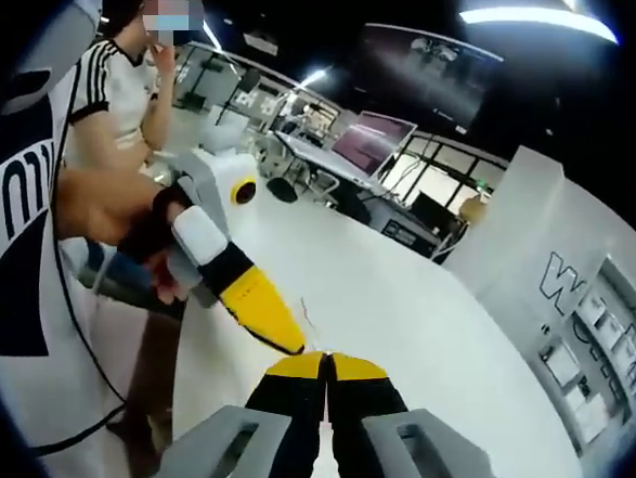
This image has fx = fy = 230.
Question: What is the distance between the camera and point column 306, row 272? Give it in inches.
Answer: about 13.0 inches

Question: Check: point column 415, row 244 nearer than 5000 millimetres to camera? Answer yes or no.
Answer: yes

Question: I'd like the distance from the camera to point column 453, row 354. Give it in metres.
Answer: about 0.348 metres

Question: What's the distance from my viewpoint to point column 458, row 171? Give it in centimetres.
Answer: about 338.7 centimetres

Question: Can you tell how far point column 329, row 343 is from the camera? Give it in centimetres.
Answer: about 23.2 centimetres

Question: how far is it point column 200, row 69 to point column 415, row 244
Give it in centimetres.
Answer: about 578.6 centimetres

